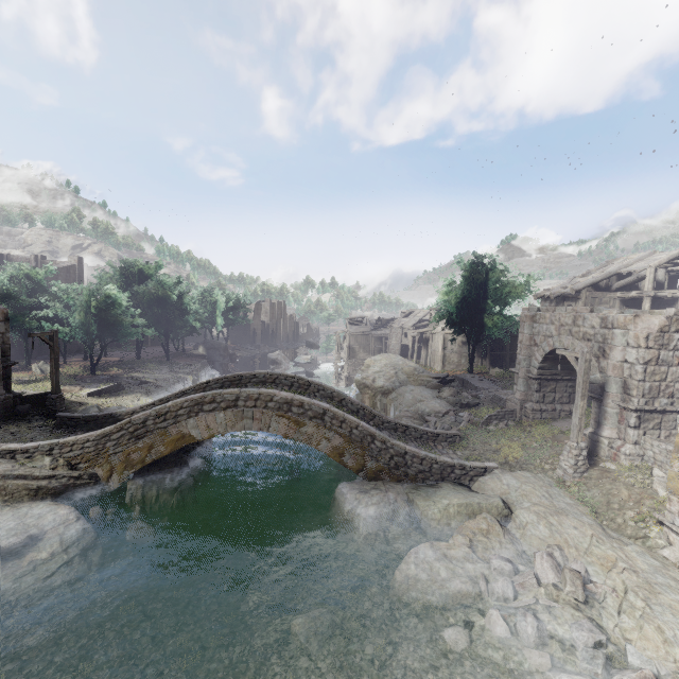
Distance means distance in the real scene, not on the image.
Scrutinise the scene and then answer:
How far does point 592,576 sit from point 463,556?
11.0 feet

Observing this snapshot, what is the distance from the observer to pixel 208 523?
42.8 ft

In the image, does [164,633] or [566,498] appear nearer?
[164,633]

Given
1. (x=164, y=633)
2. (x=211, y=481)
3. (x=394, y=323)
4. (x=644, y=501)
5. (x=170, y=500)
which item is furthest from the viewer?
(x=394, y=323)

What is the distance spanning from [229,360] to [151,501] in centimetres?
4277

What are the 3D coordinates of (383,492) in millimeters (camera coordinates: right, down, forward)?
(1677, 5839, 12930)

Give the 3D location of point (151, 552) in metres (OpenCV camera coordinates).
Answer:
(-6.29, 7.10, 11.34)

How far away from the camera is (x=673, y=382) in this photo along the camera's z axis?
42.5 ft

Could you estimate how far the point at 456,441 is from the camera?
18.0m

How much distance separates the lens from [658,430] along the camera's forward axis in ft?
43.0

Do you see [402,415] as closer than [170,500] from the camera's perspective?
No

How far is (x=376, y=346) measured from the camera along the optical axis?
239ft

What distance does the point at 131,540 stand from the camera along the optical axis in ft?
38.2

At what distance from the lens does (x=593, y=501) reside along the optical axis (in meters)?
11.8

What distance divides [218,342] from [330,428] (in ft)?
145

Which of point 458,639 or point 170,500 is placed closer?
point 458,639

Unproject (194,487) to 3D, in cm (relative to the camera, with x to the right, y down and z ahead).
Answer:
(-616, 629, 1444)

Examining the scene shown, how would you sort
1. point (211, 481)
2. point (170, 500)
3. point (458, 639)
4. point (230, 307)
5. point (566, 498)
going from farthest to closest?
point (230, 307) → point (211, 481) → point (170, 500) → point (566, 498) → point (458, 639)

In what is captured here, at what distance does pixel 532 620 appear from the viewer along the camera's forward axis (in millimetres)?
7859

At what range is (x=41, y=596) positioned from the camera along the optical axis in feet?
30.5

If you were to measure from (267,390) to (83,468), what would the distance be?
774 centimetres

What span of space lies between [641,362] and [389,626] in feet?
41.5

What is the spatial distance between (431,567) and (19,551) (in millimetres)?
12179
